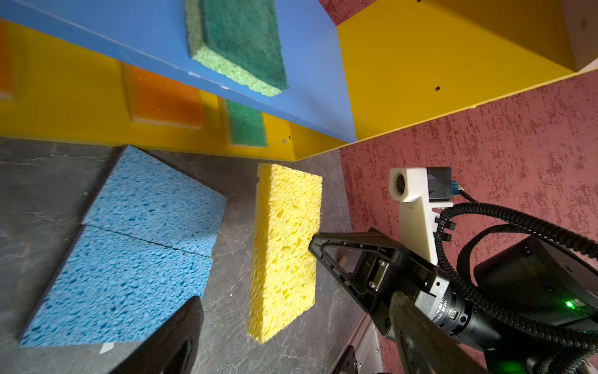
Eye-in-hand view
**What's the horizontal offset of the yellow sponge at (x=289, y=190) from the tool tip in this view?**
4 millimetres left.

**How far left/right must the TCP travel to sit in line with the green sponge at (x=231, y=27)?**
38 millimetres left.

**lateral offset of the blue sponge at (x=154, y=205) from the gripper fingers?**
141 millimetres left.

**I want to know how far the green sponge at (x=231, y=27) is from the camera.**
127 millimetres.

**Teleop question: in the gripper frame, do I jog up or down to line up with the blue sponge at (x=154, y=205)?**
Down.

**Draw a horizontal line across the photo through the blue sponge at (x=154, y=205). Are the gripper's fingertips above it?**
No.

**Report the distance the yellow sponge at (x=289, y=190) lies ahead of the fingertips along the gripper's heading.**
98 millimetres.

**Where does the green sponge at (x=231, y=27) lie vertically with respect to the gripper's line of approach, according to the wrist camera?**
111 millimetres up.

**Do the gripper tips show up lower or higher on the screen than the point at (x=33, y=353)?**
Higher.

